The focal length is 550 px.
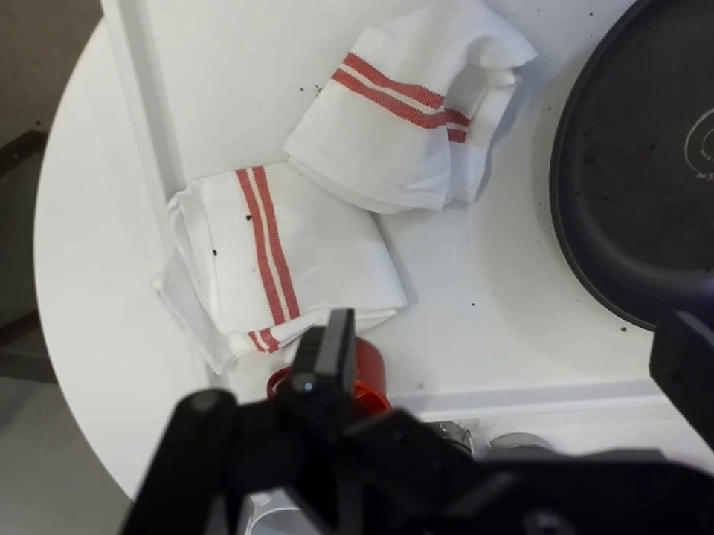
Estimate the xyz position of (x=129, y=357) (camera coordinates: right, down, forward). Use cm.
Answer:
(-22.8, 9.1, 57.0)

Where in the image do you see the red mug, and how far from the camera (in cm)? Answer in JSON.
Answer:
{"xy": [370, 364], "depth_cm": 50.0}

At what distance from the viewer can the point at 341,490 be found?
0.327 ft

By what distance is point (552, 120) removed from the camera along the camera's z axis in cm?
44.2

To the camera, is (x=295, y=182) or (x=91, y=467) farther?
(x=91, y=467)

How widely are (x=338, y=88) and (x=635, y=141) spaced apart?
0.815 ft

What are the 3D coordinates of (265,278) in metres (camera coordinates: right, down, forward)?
(-0.080, 0.010, 0.492)

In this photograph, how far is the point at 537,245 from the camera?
0.487m

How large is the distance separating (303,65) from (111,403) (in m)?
0.405

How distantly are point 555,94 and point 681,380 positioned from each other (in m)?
0.351

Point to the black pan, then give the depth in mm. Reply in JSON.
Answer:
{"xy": [712, 164], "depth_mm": 442}

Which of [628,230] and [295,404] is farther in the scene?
[628,230]

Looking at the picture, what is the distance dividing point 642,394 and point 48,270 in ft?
1.948

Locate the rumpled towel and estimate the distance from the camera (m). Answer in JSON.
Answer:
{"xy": [383, 141], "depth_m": 0.407}

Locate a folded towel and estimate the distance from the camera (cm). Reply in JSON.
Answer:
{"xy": [328, 246], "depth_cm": 49.0}

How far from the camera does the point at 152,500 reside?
0.088 metres

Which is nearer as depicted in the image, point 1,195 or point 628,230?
point 628,230

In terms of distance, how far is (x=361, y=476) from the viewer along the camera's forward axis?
0.093m

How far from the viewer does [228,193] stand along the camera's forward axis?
48.2cm

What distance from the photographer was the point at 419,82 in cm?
39.2

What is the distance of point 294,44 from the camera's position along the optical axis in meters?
0.433
